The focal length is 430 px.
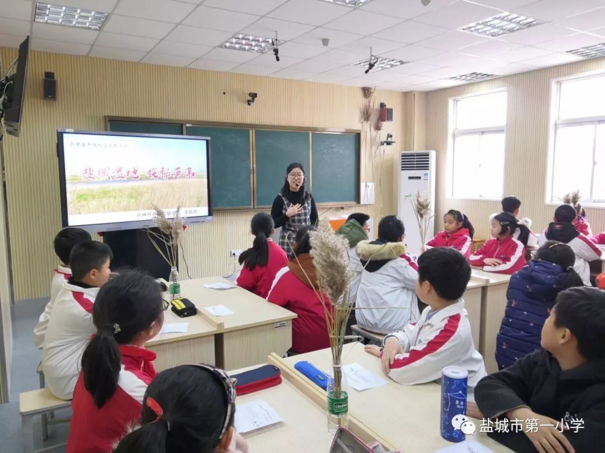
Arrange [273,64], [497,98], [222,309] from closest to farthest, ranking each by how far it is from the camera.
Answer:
[222,309], [273,64], [497,98]

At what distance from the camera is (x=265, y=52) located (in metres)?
5.14

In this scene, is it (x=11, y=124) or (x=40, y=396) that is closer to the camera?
(x=40, y=396)

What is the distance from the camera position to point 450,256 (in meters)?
1.73

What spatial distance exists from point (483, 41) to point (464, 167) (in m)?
2.89

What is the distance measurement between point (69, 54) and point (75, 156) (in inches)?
61.3

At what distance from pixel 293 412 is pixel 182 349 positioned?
1.00m

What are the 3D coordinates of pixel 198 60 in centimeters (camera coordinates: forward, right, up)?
(541, -131, 211)

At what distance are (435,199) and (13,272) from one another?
6.45m

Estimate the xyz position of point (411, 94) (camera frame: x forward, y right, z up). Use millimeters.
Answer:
(7684, 1956, 2368)

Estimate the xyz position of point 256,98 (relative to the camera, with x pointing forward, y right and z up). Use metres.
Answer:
(6.29, -0.68, 1.88)

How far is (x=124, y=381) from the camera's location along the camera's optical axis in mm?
1271

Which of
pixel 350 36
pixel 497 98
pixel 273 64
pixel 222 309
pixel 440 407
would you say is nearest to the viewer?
pixel 440 407

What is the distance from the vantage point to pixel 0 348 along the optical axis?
2873 millimetres

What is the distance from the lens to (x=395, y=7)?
12.4ft

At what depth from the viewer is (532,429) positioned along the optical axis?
119 cm

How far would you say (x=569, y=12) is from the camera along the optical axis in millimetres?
3934

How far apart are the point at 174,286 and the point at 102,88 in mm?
3536

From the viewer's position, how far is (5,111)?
310cm

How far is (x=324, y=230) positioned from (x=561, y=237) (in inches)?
152

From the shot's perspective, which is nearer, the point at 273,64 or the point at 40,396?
the point at 40,396

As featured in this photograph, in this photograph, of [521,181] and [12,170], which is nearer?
[12,170]

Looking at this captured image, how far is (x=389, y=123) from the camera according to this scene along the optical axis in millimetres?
7598
